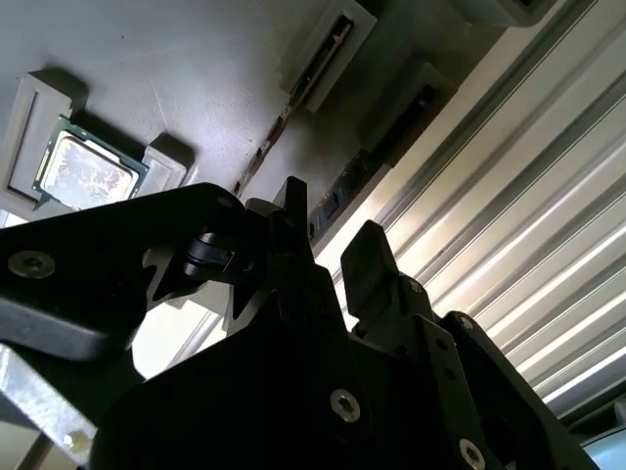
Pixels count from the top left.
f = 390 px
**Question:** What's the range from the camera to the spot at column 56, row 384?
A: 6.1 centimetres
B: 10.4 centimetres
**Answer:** A

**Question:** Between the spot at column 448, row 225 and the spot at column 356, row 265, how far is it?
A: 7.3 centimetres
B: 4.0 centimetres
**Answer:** A

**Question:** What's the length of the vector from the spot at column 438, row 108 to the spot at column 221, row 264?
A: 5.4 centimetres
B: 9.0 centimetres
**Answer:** B

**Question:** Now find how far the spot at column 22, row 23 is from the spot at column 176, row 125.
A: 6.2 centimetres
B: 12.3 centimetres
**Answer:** A

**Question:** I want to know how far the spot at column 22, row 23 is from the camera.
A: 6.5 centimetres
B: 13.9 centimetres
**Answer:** B

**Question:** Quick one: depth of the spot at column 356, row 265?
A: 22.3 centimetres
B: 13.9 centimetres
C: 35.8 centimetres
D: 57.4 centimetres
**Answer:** B

